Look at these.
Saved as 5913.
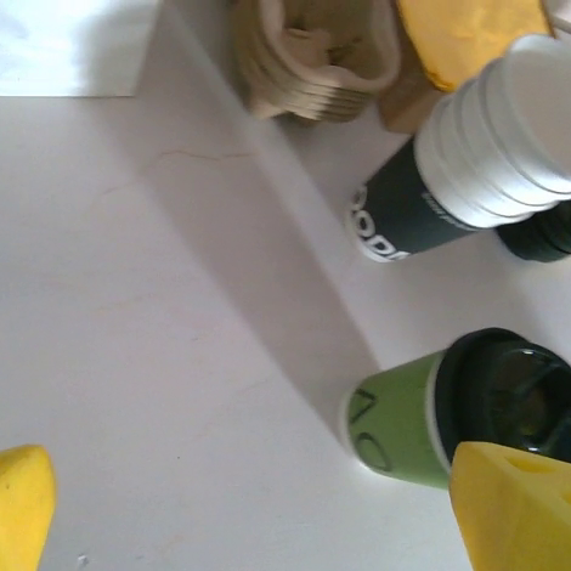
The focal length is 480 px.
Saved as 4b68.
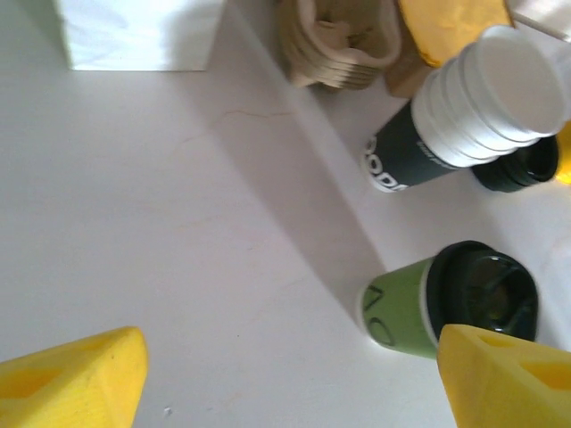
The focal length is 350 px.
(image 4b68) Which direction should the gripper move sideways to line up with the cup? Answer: right
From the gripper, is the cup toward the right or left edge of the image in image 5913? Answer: right
